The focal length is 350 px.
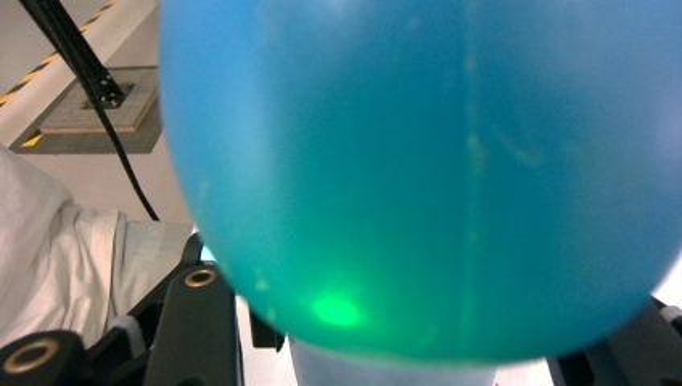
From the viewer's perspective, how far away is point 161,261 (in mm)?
381

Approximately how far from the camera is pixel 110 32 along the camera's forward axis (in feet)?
7.542

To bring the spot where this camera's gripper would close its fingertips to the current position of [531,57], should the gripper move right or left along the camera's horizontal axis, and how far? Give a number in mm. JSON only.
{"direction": "right", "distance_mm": 17}

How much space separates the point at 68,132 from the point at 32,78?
30.19 inches

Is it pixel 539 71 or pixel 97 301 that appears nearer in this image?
pixel 539 71

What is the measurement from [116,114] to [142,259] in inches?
65.73

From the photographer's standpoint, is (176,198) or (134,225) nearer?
(134,225)

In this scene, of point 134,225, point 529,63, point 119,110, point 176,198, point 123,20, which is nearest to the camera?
point 529,63

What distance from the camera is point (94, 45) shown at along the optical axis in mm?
2182

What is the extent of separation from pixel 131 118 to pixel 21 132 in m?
0.581

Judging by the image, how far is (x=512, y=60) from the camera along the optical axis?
0.046m

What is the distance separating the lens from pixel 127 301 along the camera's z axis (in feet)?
1.179

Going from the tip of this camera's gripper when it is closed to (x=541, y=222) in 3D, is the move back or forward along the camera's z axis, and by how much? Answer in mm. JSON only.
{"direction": "back", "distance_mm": 61}

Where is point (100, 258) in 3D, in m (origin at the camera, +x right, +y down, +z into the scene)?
(-0.252, 0.069, 0.364)

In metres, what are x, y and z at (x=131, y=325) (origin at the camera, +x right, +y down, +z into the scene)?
(-0.044, 0.028, 0.073)

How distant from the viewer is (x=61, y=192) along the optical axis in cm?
39.1

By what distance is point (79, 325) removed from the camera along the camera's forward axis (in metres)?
0.312

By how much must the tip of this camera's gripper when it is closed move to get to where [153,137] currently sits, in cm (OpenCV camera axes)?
(-85.8, -25.6, 146.8)

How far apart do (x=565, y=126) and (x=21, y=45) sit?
3.241 meters

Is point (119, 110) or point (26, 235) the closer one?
point (26, 235)

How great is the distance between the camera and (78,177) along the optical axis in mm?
1485

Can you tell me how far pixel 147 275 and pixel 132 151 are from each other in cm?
138.0

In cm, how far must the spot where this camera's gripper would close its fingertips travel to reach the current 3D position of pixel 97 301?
34.7

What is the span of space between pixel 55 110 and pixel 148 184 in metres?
0.952

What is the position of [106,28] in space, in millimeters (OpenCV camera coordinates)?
(-1576, -1109, 2340)

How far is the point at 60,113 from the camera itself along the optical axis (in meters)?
1.806

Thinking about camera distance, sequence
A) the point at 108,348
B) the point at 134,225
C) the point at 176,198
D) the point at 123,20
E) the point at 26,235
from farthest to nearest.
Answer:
the point at 123,20
the point at 176,198
the point at 134,225
the point at 26,235
the point at 108,348
